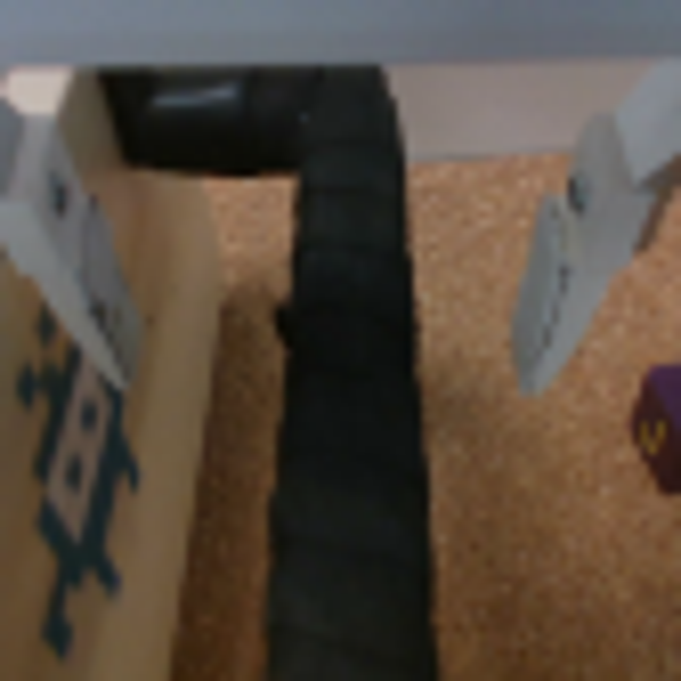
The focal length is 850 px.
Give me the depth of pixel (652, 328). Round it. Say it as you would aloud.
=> thirty-five centimetres
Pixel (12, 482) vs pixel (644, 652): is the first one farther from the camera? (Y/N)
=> N
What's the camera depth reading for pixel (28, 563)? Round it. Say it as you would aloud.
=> seventeen centimetres
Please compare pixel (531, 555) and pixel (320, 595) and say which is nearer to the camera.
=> pixel (320, 595)
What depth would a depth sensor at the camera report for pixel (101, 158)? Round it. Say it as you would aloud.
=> twenty-one centimetres
